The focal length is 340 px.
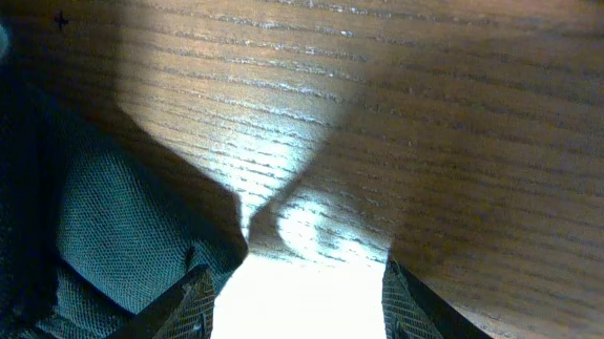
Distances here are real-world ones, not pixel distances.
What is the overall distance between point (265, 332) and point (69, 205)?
0.244 ft

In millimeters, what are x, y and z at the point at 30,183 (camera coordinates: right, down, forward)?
(-81, 4, 99)

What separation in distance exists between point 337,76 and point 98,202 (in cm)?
7.9

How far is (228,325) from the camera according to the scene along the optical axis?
0.391 ft

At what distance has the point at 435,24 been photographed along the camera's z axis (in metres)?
0.080

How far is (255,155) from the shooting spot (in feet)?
0.332

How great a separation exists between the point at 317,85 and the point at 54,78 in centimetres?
9.6

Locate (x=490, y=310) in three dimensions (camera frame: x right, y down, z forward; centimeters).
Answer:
(5.0, 3.7, 9.1)

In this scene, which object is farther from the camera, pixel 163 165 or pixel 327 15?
pixel 163 165

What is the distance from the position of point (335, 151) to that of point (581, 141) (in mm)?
56

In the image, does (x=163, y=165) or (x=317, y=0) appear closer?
(x=317, y=0)

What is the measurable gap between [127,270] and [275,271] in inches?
1.80

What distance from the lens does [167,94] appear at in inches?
4.16

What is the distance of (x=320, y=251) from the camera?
0.102 metres

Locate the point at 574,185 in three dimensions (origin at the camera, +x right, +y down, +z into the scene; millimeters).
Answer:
(63, 4, 79)

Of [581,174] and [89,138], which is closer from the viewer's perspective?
[581,174]

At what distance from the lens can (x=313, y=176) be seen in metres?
0.097

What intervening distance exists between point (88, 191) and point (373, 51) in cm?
9.1

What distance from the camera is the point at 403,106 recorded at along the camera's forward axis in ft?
0.283

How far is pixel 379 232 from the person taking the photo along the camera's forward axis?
0.095 meters

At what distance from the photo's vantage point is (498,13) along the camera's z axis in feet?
0.248
